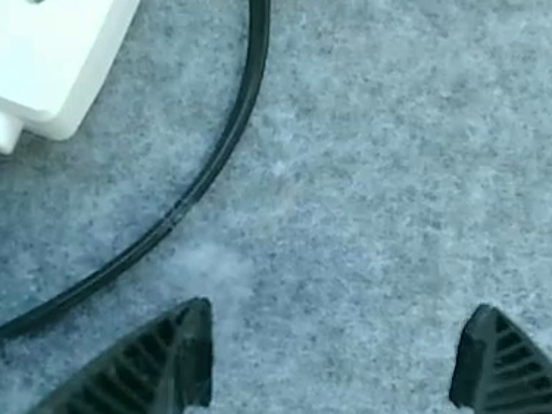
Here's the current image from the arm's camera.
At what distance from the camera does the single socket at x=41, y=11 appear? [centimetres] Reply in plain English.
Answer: The single socket at x=41, y=11 sits 13.9 centimetres from the camera.
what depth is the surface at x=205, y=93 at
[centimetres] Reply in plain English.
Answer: The z-distance from the camera to the surface at x=205, y=93 is 15.9 centimetres.
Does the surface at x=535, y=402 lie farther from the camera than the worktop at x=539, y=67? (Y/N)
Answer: N
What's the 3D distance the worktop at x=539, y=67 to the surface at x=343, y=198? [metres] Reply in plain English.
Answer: The surface at x=343, y=198 lies at a distance from the worktop at x=539, y=67 of about 0.063 metres.
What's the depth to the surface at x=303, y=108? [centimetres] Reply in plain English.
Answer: The surface at x=303, y=108 appears at a camera distance of 16.1 centimetres.
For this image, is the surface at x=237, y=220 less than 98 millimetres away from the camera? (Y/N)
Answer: N
